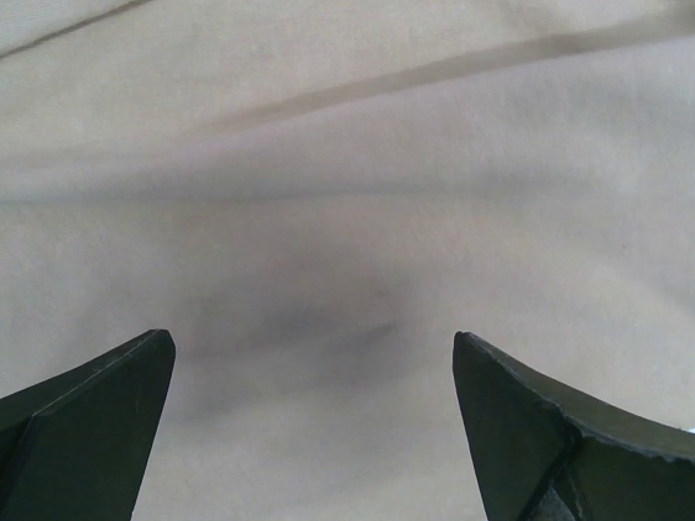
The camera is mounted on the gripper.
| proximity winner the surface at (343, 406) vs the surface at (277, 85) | The surface at (277, 85). |
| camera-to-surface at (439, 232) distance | 17.2 centimeters. |
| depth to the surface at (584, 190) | 17.5 centimeters. |
